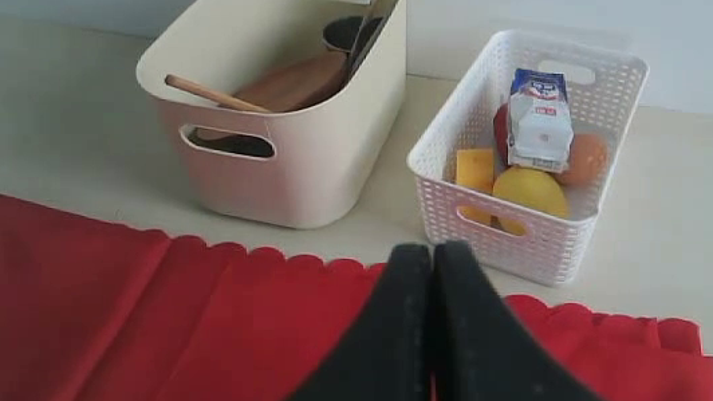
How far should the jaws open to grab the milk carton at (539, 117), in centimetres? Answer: 4.8
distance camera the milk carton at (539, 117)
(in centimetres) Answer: 53.3
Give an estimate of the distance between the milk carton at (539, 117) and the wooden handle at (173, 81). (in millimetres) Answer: 278
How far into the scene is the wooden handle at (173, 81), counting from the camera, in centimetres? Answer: 41.0
